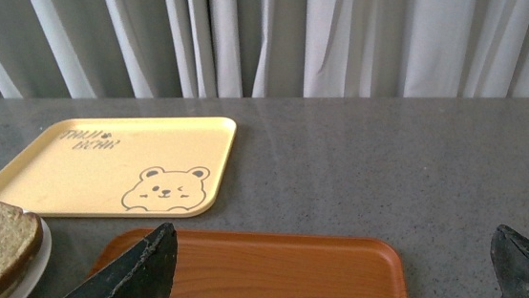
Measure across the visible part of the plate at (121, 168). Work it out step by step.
Actual size ≈ 30.8 cm
Edge pixels: (5, 167), (224, 167)
Size in pixels = 224 − 5 = 219 px
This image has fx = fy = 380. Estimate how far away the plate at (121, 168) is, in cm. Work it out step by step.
Distance from the camera = focal length × actual size / size in pixels = 380 × 30.8 / 219 = 53.4 cm
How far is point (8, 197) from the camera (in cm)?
48.7
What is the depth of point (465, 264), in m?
0.384
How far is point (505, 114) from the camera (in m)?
0.639
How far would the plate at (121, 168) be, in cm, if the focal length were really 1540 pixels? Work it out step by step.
Distance from the camera = focal length × actual size / size in pixels = 1540 × 30.8 / 219 = 216.6 cm
